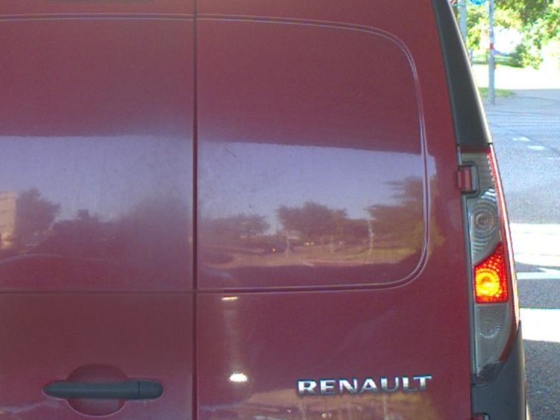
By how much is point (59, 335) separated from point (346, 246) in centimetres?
60

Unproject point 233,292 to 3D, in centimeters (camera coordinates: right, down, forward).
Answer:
(-9, 16, 507)

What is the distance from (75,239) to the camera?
16.6 feet

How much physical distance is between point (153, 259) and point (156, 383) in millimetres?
244

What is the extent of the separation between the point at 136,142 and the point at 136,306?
1.07 ft

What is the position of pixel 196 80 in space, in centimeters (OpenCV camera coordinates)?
(-17, -26, 509)

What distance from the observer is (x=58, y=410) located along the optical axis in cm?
507

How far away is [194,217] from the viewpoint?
201 inches

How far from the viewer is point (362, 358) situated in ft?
16.8

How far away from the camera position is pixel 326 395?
512 centimetres

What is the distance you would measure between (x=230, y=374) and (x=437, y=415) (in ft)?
1.42

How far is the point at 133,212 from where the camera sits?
504cm

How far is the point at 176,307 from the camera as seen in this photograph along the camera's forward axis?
509 centimetres

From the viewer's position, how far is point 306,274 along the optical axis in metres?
5.11

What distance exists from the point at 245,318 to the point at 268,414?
200 mm

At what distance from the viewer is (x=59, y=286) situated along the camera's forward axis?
5.09 meters

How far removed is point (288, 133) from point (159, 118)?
0.85 ft

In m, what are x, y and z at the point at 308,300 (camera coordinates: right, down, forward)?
(0.06, 0.18, 5.09)
